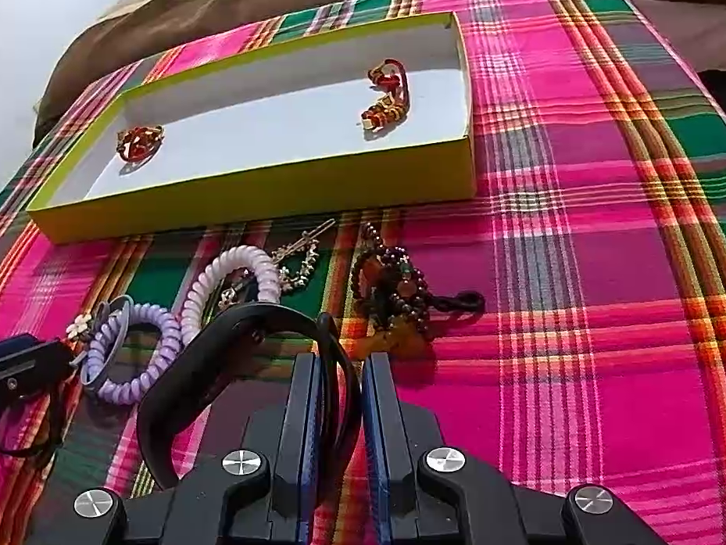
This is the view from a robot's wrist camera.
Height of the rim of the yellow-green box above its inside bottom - 32 millimetres
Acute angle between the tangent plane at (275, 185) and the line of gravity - 3 deg
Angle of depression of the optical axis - 48 deg
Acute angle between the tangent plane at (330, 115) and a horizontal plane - 2 deg
